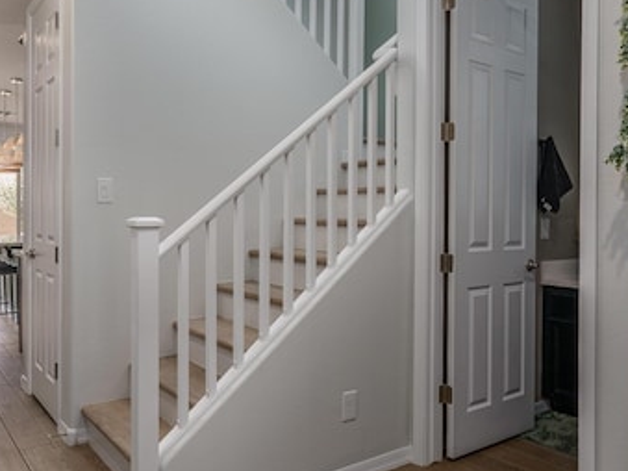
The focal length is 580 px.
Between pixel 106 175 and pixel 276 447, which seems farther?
pixel 106 175

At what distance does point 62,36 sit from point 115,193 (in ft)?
2.84

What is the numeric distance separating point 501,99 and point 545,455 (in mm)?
1755

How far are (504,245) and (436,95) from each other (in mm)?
850

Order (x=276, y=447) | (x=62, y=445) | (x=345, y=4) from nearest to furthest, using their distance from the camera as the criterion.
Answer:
(x=276, y=447) → (x=62, y=445) → (x=345, y=4)

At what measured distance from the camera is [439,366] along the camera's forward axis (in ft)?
8.97

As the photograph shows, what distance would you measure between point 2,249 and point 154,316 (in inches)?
198

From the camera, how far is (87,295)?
112 inches

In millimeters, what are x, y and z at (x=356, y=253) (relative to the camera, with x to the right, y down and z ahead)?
(180, 75, 2538)

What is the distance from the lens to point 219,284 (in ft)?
10.7

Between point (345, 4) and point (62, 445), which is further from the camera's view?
point (345, 4)

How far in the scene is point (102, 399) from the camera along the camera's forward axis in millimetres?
2928

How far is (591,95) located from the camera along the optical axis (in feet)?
6.73

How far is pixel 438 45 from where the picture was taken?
2.65 m

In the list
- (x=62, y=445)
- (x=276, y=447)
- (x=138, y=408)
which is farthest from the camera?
(x=62, y=445)

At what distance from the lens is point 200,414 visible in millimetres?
2105

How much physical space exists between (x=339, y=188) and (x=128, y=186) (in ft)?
4.03

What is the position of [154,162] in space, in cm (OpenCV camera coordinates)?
(-86, -39, 305)

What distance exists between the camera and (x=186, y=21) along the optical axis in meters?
3.12

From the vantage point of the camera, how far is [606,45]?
2008mm

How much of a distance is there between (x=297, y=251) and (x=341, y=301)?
0.73m

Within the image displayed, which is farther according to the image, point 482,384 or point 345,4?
point 345,4

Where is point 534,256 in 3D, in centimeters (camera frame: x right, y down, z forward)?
(117, 11, 314)
